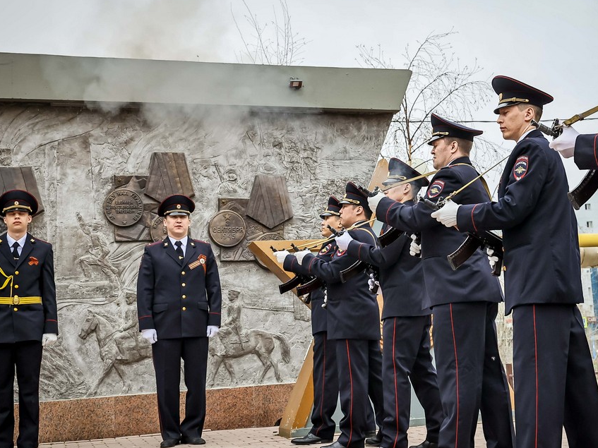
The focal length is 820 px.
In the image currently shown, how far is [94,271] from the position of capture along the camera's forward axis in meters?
8.75

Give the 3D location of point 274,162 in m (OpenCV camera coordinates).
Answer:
(-0.28, -0.70, 9.44)

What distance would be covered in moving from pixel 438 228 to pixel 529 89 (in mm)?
1010

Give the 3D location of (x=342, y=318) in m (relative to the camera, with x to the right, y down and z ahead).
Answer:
(0.33, 0.72, 6.21)

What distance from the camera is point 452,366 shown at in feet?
14.4

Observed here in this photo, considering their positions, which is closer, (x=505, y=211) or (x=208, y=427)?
(x=505, y=211)

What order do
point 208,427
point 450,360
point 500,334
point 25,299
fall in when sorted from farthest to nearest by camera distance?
point 500,334 → point 208,427 → point 25,299 → point 450,360

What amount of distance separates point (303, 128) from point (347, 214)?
3184 millimetres

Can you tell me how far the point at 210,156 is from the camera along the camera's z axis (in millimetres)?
9276

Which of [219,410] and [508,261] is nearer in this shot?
[508,261]

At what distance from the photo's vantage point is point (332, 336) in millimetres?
6248

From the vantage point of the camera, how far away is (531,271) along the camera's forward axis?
3.68 m

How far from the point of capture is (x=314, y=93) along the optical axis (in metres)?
9.51

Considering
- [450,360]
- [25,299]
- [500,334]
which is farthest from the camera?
[500,334]

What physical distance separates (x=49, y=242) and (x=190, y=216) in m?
1.48

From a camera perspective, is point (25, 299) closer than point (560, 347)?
No

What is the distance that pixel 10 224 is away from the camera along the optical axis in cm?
704

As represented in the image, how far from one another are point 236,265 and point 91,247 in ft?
5.07

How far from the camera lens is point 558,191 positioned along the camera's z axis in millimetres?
3813

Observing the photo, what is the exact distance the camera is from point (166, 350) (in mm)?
7487

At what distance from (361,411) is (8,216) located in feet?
11.2

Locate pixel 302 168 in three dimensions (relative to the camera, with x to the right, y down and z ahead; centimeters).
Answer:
(4, -64, 951)

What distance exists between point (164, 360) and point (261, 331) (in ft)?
5.92
